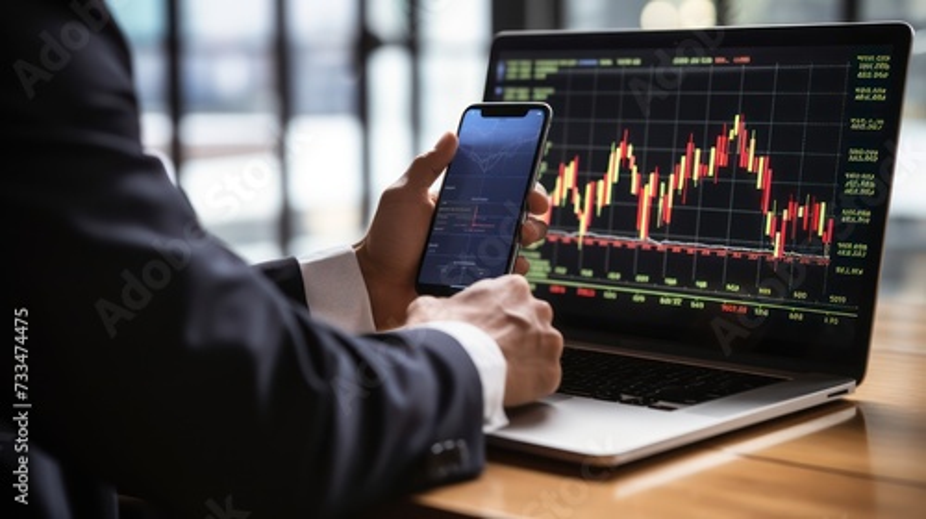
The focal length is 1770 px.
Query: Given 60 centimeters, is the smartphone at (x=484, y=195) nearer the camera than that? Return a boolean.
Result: false
